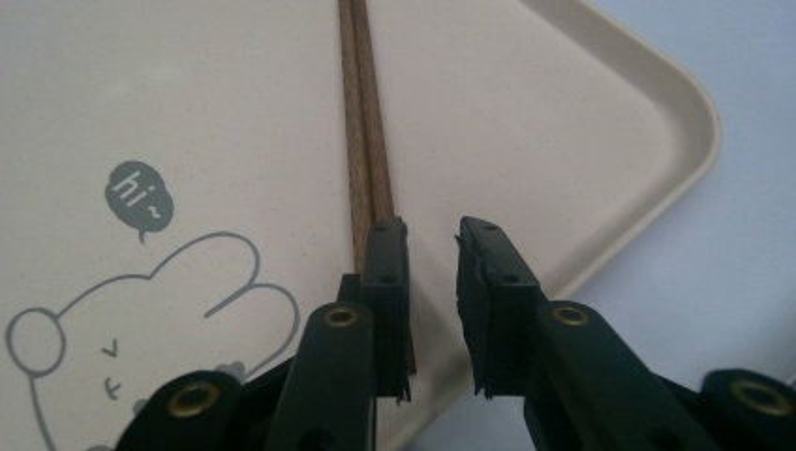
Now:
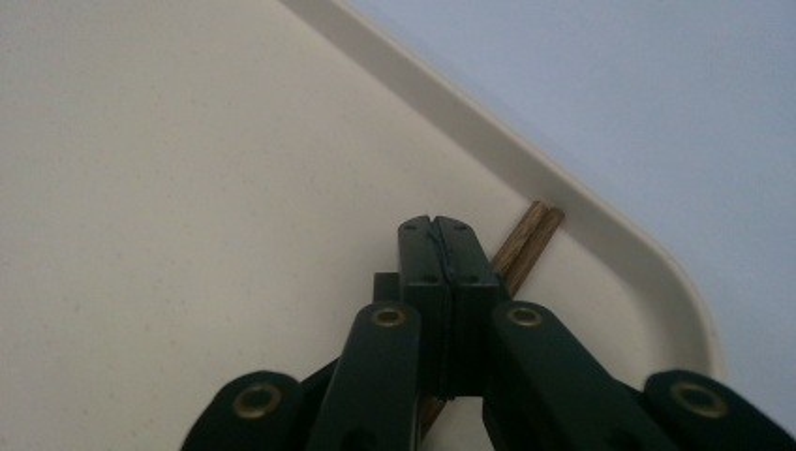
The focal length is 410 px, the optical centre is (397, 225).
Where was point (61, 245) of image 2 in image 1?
[262, 49]
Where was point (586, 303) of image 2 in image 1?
[629, 114]
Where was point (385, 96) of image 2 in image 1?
out of view
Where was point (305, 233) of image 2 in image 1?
[430, 57]
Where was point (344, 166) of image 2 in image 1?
[457, 22]
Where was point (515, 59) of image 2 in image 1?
out of view
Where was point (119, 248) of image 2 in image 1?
[301, 55]
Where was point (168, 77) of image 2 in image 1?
out of view
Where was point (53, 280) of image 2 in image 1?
[259, 68]
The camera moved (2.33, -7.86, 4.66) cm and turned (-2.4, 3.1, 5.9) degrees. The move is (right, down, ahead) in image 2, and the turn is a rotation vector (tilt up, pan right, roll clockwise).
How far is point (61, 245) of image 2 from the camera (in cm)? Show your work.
Same point in image 1: (262, 49)
Lens distortion: small
With the camera's turn undone = (262, 49) rotated by (2.4, -3.1, -5.9) degrees = (215, 41)
Parallax in y = 41 - 245 = -204 px
Pixels from centre = 41 - 225 = -184 px
Depth = (focal length * move down - pixels from centre * move ahead) / parallax = (410 * (-7.86) - (-184) * 4.66) / (-204) = (-3222.6 - (-857.44)) / (-204) = -2365.16 / (-204) = 11.6 cm
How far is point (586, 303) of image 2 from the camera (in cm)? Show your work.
Same point in image 1: (629, 114)
Lens distortion: small
With the camera's turn undone = (629, 114) rotated by (2.4, -3.1, -5.9) degrees = (590, 77)
Parallax in y = 77 - 303 = -226 px
Pixels from centre = 77 - 225 = -148 px
Depth = (focal length * move down - pixels from centre * move ahead) / parallax = (410 * (-7.86) - (-148) * 4.66) / (-226) = (-3222.6 - (-689.68)) / (-226) = -2532.92 / (-226) = 11.2 cm
